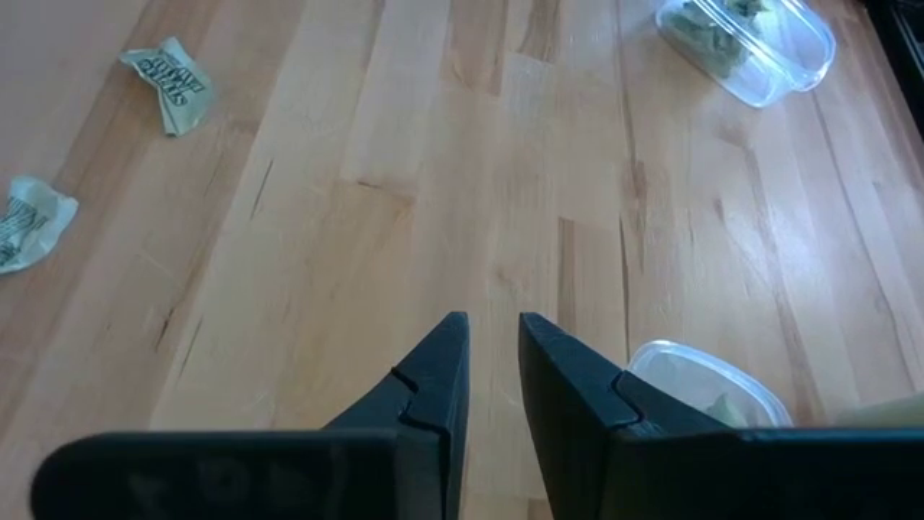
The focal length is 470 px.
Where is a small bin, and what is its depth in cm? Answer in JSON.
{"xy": [758, 42], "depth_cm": 35.9}
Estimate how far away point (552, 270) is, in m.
0.27
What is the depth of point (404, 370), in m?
0.08
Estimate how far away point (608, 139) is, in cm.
32.8
